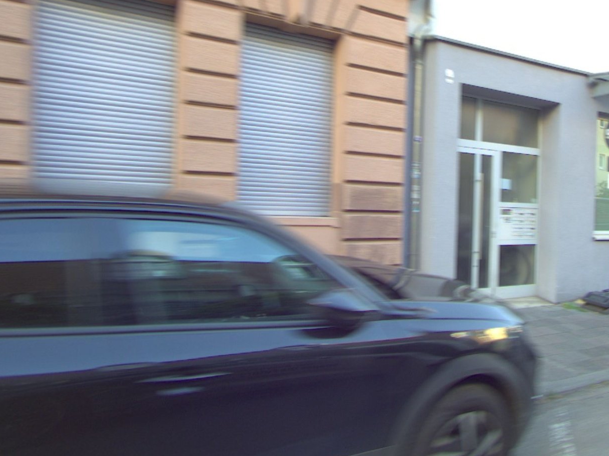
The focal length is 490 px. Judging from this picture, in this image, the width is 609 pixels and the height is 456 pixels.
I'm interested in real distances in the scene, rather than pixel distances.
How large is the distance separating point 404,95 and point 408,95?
8 centimetres

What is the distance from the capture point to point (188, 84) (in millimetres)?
5058

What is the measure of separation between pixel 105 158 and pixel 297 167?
199 cm

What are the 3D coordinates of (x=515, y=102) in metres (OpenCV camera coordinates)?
(3.21, -1.85, 7.06)

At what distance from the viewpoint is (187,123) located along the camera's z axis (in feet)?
16.6

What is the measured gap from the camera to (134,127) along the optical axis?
523 centimetres

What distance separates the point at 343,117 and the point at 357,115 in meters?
0.18

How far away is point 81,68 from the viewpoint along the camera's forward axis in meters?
5.00

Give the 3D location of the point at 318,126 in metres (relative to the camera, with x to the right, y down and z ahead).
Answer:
(0.19, -1.19, 5.98)

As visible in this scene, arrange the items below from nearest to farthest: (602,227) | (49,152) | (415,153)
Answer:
(49,152) → (415,153) → (602,227)

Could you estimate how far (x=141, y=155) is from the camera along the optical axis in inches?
207

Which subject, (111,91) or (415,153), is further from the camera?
(415,153)

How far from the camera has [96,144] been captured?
510cm

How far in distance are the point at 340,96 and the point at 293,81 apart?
596 mm

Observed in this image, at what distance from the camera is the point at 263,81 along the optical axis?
18.7 feet

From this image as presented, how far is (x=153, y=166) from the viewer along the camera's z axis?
529 cm

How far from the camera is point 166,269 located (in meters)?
3.35

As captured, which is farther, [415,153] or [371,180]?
[415,153]

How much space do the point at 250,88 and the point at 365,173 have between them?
1620mm

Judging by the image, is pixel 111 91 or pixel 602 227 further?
pixel 602 227

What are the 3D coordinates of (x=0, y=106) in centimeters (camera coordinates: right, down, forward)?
(-250, -99, 450)

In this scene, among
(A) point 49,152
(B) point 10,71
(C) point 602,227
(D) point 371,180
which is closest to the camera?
(B) point 10,71

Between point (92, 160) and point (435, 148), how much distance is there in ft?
12.6
